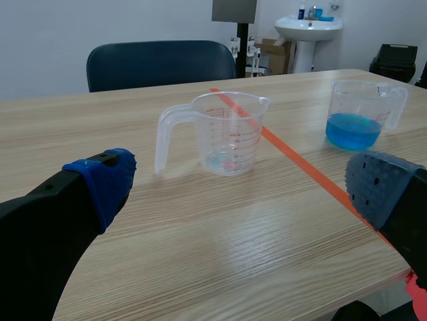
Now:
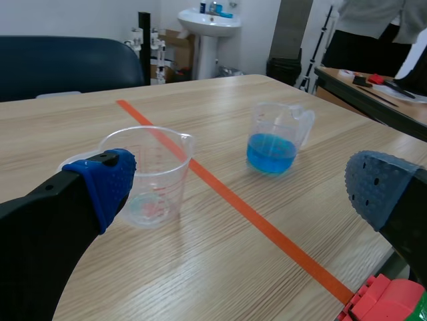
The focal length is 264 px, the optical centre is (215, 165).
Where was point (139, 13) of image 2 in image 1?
[238, 24]
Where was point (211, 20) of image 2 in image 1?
[310, 25]
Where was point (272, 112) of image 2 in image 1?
[356, 90]
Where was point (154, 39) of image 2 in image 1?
[250, 46]
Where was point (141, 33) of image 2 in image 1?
[238, 41]
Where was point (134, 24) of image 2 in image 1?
[233, 34]
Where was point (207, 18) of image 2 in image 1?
[305, 23]
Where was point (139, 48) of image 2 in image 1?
[235, 56]
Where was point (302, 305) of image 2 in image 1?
[362, 254]
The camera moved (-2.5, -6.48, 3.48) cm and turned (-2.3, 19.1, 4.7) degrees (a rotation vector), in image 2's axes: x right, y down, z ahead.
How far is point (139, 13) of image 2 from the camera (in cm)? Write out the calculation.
Match in image 1: (238, 24)
Lens distortion: small
Without the rotation = (238, 24) rotated by (2.3, -19.1, -4.7) degrees = (135, 7)
Disparity in y = 7 - 13 = -6 px, too small to triangulate
Depth by eye ≈ 178.3 cm
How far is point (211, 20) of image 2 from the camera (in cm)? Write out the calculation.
Match in image 1: (310, 25)
Lens distortion: small
Without the rotation = (310, 25) rotated by (2.3, -19.1, -4.7) degrees = (208, 15)
Disparity in y = 15 - 20 = -5 px, too small to triangulate
Depth by eye ≈ 233.4 cm
